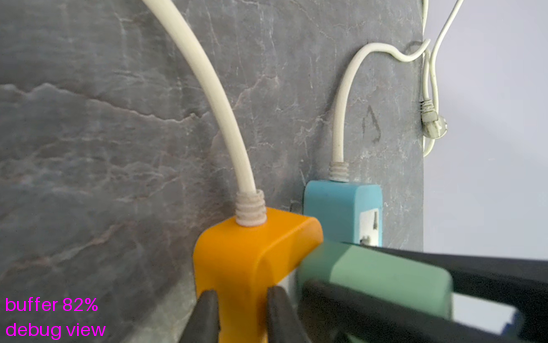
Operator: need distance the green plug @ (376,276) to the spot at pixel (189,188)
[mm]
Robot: I get 71 millimeters.
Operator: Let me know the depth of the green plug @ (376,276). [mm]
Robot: Somewhere near 101 millimeters.
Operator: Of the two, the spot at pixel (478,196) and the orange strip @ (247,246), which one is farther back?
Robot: The spot at pixel (478,196) is further away.
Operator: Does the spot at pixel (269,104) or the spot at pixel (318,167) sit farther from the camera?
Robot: The spot at pixel (318,167) is farther.
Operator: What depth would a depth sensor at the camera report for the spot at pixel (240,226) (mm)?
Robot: 116 millimeters from the camera.
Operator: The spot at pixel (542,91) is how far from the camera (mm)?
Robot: The camera is 444 millimeters from the spot at pixel (542,91).
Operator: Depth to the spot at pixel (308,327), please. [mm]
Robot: Its depth is about 104 millimeters.
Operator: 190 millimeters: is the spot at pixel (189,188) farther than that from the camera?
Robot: no
